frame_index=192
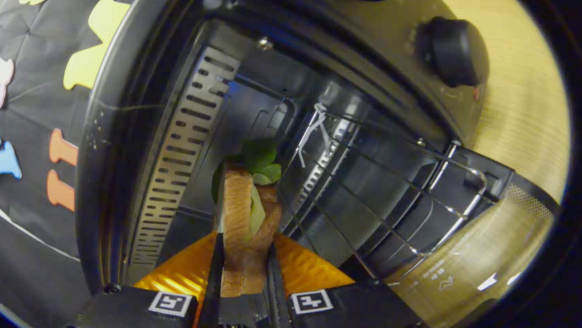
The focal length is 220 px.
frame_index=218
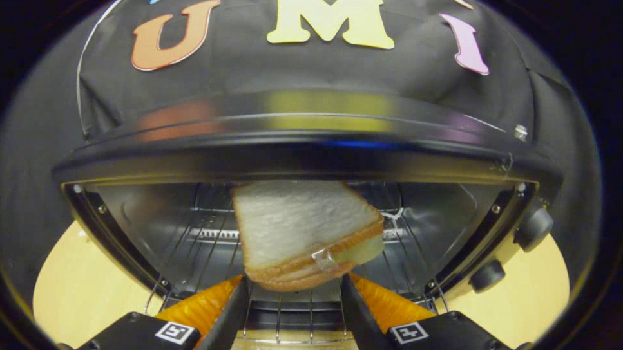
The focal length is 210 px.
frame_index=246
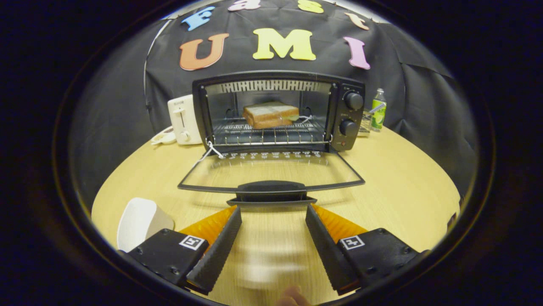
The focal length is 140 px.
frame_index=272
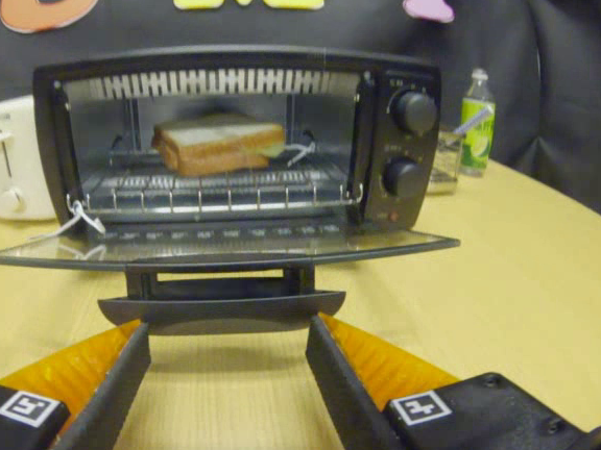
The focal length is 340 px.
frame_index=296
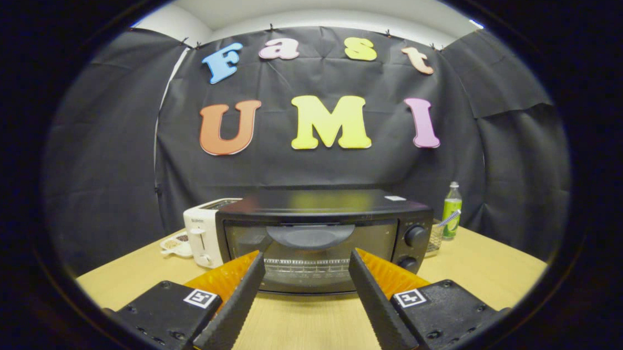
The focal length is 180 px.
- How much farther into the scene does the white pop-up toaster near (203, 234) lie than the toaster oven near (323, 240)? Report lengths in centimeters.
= 10.2
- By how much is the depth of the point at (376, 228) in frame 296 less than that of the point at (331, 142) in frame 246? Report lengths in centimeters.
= 5.1
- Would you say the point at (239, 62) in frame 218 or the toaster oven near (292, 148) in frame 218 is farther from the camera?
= point at (239, 62) in frame 218
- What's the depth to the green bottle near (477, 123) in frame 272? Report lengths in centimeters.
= 39.1
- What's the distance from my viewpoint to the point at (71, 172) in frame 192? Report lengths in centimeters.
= 46.2
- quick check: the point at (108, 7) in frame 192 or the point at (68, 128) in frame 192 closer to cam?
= point at (108, 7) in frame 192
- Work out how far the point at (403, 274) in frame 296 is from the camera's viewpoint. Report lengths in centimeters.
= 9.0
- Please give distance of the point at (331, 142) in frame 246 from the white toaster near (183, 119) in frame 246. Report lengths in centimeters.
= 37.2
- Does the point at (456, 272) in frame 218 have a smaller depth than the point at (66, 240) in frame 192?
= Yep
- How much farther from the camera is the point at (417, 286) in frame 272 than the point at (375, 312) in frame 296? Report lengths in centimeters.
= 19.7
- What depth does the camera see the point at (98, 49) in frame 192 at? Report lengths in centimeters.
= 36.2
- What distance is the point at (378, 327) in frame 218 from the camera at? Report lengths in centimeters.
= 6.9
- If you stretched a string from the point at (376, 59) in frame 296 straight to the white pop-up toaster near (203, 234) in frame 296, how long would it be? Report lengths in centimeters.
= 121.2
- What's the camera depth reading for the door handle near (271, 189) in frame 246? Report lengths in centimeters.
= 15.4
